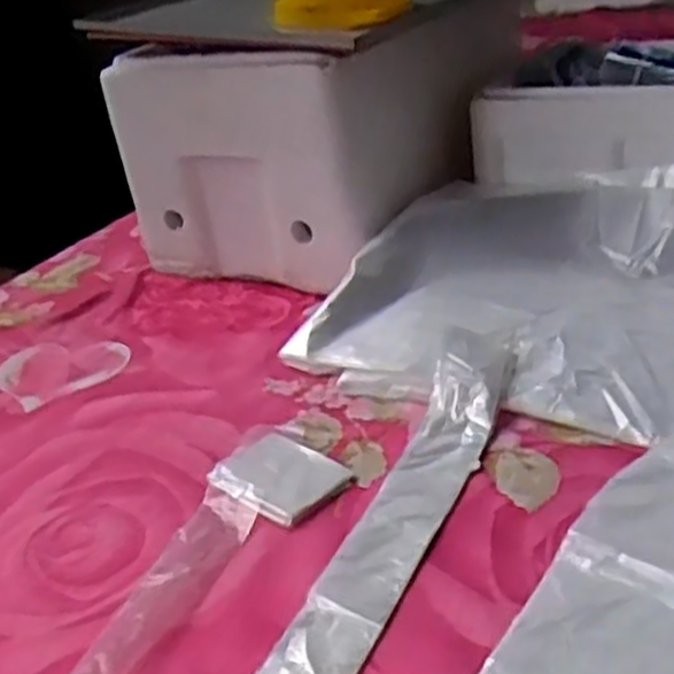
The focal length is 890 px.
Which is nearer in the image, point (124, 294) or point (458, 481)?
point (458, 481)

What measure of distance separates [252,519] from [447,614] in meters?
0.149

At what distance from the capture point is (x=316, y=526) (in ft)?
1.901

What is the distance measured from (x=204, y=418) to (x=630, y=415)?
0.317 metres

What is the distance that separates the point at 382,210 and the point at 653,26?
5.296 feet

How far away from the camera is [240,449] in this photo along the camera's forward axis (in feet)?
2.085

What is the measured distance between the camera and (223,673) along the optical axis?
19.12 inches

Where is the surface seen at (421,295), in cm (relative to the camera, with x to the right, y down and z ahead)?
(7.2, -3.5, 75.0)

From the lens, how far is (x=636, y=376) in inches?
25.20

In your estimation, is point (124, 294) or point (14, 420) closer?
point (14, 420)

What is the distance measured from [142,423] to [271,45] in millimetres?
327

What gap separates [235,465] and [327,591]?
141mm

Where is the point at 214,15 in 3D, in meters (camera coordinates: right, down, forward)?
(-0.130, -0.340, 0.937)

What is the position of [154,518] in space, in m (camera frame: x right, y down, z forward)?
(-0.123, 0.122, 0.605)

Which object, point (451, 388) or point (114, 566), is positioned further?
point (451, 388)

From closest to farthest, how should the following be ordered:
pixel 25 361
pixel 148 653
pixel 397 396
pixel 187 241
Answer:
pixel 148 653, pixel 397 396, pixel 25 361, pixel 187 241

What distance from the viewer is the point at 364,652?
48.2 centimetres

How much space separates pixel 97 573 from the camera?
0.565m

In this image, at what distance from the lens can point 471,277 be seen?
0.755 metres

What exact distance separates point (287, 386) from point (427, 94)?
0.298m

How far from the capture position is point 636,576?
493mm

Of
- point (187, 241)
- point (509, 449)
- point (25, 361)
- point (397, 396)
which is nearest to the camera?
point (509, 449)

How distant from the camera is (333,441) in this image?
654 mm
